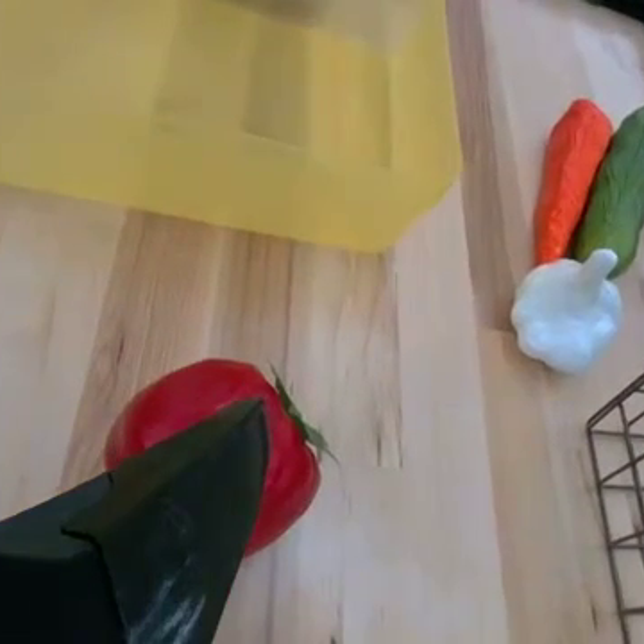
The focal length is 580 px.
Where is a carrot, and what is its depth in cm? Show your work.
Position in the image: (584, 131)
Edge pixels: (543, 174), (589, 192)
Apparent span = √((589 - 543)² + (192 - 174)²) = 49 px
Real span ≈ 3.2 cm
Distance from the camera = focal length × real span / apparent span = 580 × 3.2 / 49 = 37.9 cm
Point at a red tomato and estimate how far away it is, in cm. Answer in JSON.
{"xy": [197, 390], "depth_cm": 19.0}
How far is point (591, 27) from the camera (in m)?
0.530
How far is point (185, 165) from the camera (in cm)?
24.1
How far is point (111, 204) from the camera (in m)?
0.263
